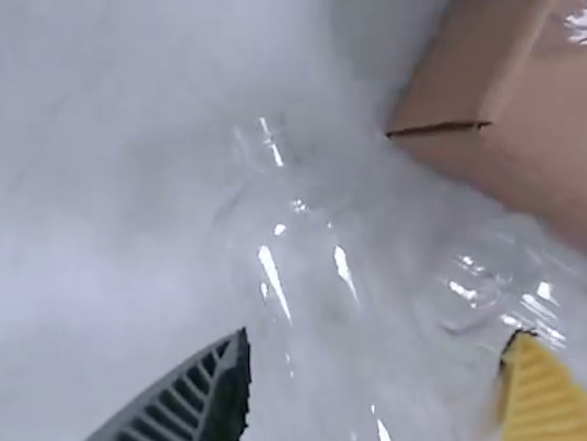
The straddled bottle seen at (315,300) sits 16.0 cm from the camera.
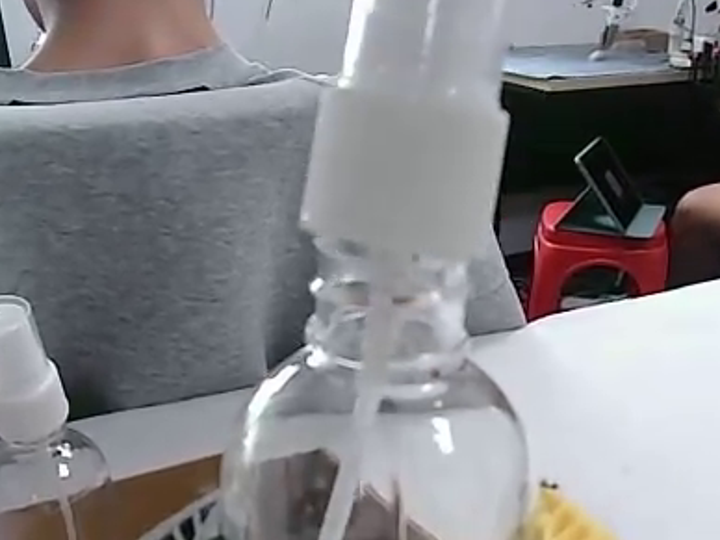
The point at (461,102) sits 9.4 cm from the camera.
